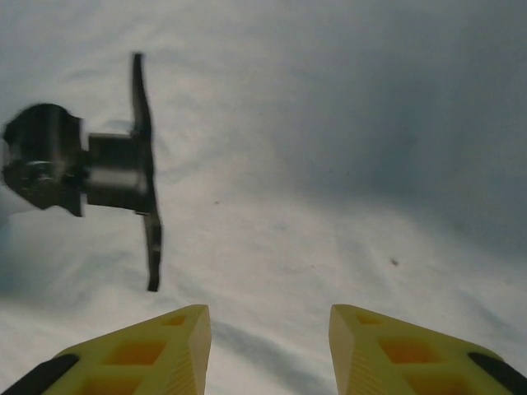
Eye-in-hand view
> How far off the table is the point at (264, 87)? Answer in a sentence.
Its height is 0 mm.
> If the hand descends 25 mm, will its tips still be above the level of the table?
Yes.
